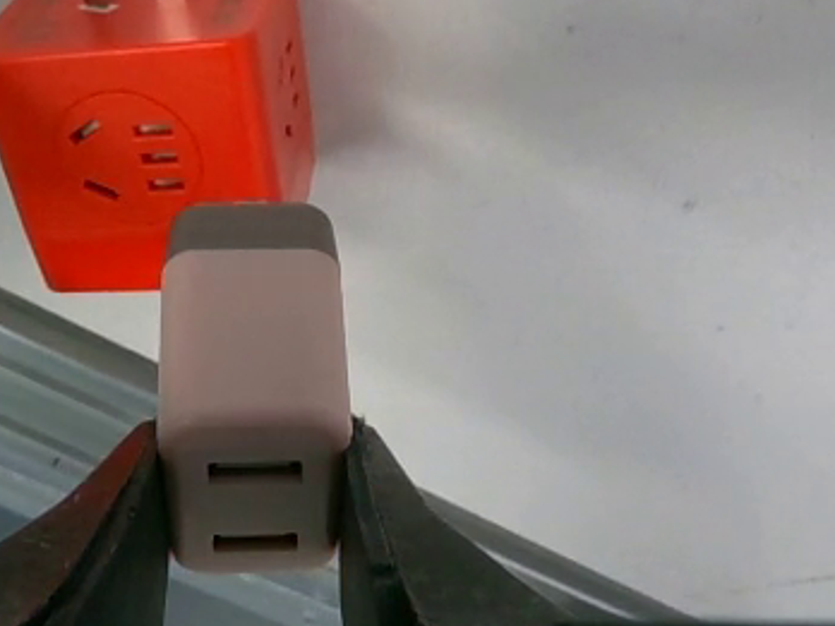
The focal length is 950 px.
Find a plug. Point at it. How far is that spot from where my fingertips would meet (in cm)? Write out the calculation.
Where the fingertips would meet: pixel (256, 443), depth ≈ 14.9 cm
Plug: pixel (253, 329), depth ≈ 13.1 cm
Ahead = object depth − fingertip depth = 13.1 − 14.9 = -1.8 cm
Right of the fingertips ≈ 0.0 cm
Down from the fingertips ≈ -1.8 cm
Total distance = √(ahead² + right² + down²) = √((-1.8)² + 0.0² + (-1.8)²) = 2.5 cm
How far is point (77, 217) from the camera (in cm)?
20.2
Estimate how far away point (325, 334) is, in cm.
13.2
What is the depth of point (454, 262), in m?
0.270
